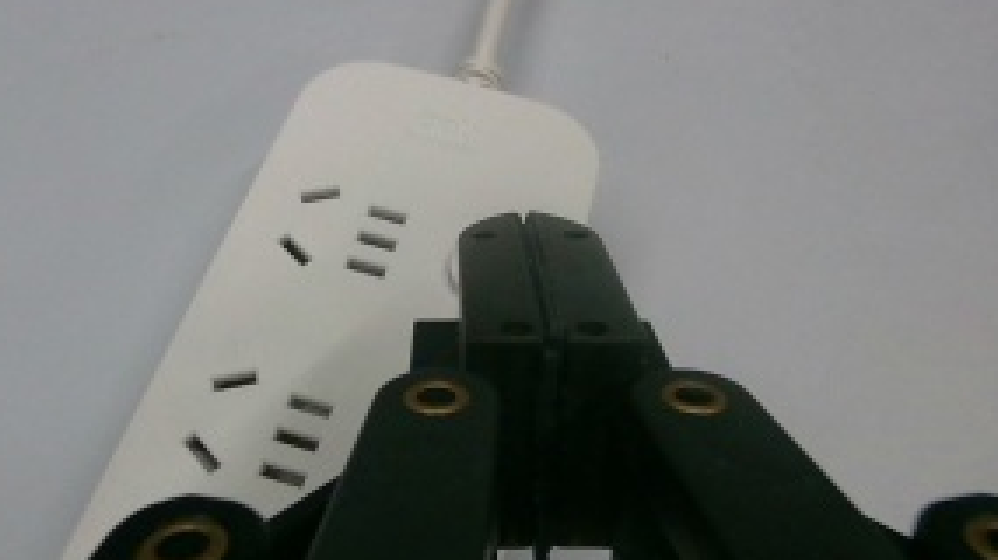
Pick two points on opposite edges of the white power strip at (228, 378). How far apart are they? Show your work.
Actual span ≈ 12.5 cm
Edge pixels: (63, 551), (502, 94)
Span in pixels = sqrt((502 - 63)^2 + (551 - 94)^2) = 634 px
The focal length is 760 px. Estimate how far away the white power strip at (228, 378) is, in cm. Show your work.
Depth = focal length * actual span / span in pixels = 760 * 12.5 / 634 = 15.0 cm
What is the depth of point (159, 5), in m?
0.23
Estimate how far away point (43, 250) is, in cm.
18.2
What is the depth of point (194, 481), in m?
0.13
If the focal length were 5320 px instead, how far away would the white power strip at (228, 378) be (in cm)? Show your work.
Depth = focal length * actual span / span in pixels = 5320 * 12.5 / 634 = 104.9 cm
